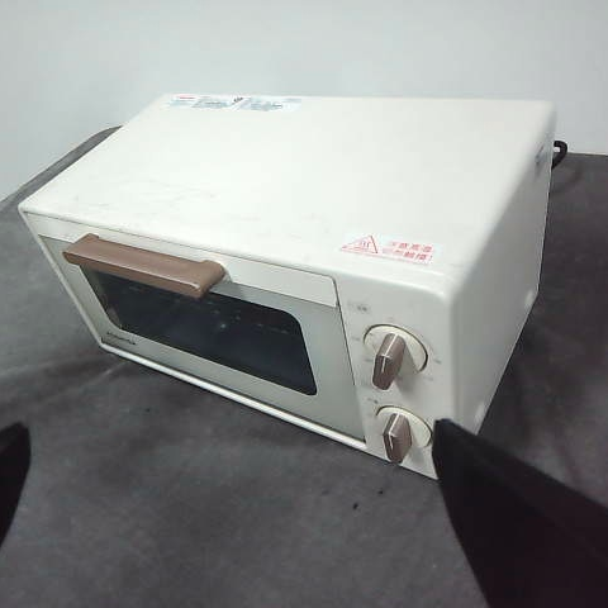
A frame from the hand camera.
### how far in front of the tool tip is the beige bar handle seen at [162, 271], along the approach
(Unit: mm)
252 millimeters

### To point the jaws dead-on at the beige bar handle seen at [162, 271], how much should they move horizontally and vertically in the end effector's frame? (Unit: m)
left by 0.045 meters and down by 0.045 meters

